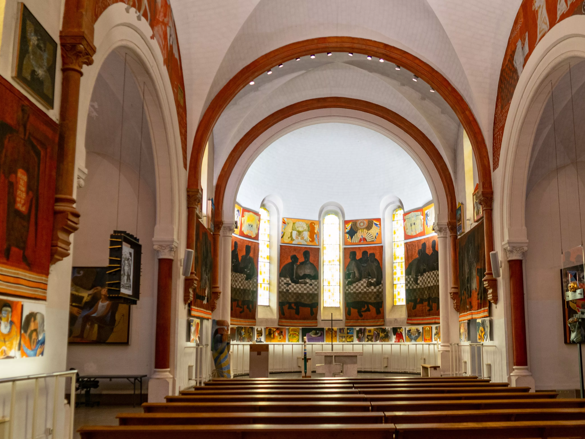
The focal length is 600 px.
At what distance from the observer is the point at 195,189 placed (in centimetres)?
1414

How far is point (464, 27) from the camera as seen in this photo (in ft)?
43.8

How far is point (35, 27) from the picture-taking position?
6546 millimetres

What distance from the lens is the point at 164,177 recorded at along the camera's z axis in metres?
12.9

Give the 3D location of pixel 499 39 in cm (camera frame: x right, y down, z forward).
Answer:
(463, -402, 1316)

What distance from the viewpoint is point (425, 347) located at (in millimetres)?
22821

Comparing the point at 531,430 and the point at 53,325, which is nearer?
the point at 531,430

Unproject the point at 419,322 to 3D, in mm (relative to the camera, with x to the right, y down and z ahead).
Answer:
(4895, 3964, 22997)

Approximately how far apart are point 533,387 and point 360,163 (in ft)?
49.0

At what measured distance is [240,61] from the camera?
49.2ft

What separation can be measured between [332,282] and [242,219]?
16.5 ft

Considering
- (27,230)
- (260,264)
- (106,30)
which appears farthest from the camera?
(260,264)

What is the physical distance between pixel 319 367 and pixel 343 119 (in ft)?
26.7

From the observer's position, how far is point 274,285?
83.3 feet

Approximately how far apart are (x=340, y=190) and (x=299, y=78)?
28.1 feet

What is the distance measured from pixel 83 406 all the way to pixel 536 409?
10277mm

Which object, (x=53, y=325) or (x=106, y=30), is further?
(x=106, y=30)

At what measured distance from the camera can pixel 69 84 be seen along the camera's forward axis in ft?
23.4

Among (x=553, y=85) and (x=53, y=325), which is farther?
(x=553, y=85)

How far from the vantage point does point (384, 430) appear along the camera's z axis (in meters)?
4.36

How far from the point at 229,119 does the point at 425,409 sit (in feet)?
45.3

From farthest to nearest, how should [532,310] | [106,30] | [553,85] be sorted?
[532,310] → [553,85] → [106,30]

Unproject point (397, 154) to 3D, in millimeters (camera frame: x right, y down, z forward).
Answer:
(4326, -2669, 24629)
